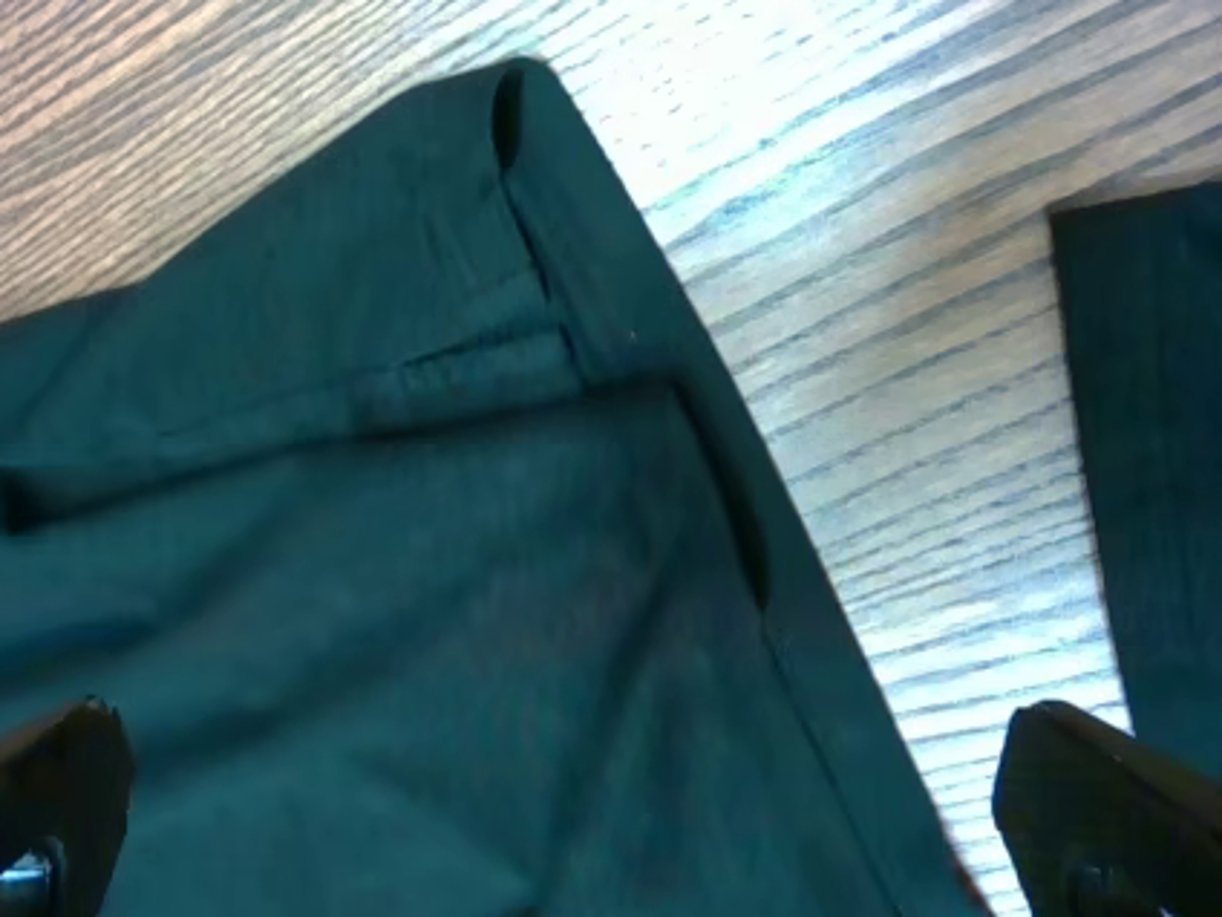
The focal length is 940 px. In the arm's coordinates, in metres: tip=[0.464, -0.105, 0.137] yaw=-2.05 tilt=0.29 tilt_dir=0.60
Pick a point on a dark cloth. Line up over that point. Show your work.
Dark cloth: pixel (335, 497)
Going straight down, the gripper lands at: (715, 390)
Offset right in the image ≈ -0.103 m
Offset up in the image ≈ -0.039 m
Image right, in the arm's axes = (cos(yaw), sin(yaw)) = (cos(-2.05), sin(-2.05)) = (-0.461, -0.887)
Image up, in the arm's axes = (-sin(yaw), cos(yaw)) = (0.887, -0.461)
Move = offset right × image right + offset up × image up = -0.103 × (-0.461, -0.887) + (-0.039) × (0.887, -0.461) = (0.013, 0.109) m
New position = tip + move = (0.464, -0.105) + (0.013, 0.109) = (0.477, 0.004) m
Length of the move = √(0.013² + 0.109²) = 0.110 m
Lined up to begin with (within 0.02 m)? 0.110 ≥ 0.02, so no
